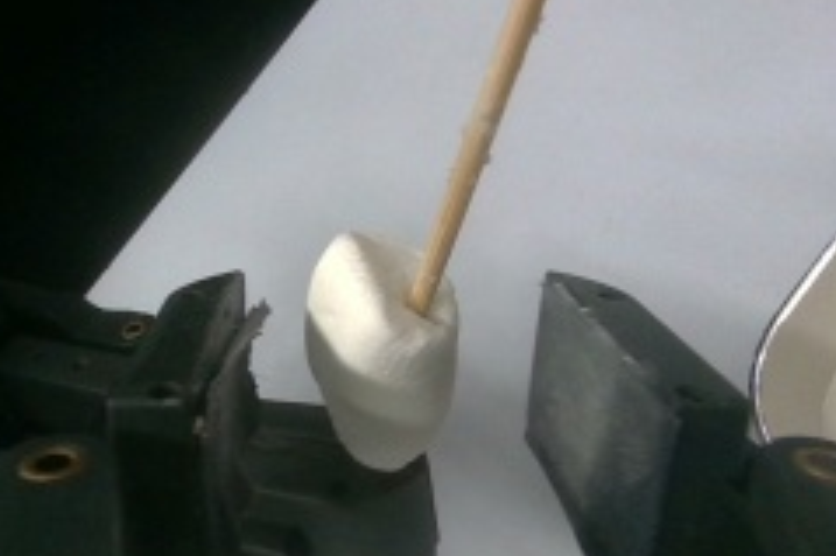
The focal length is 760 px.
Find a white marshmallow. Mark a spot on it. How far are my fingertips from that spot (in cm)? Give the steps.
Where the fingertips would meet: pixel (377, 341), depth ≈ 11.2 cm
White marshmallow: pixel (383, 351), depth ≈ 10.5 cm
Forward = object depth − fingertip depth = 10.5 − 11.2 = -0.7 cm
Right of the fingertips ≈ 0.0 cm
Down from the fingertips ≈ 0.1 cm
Distance = √(forward² + right² + down²) = √((-0.7)² + 0.0² + 0.1²) = 0.7 cm
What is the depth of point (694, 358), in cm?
7.8
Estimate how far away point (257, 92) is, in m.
0.42
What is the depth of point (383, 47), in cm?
35.4
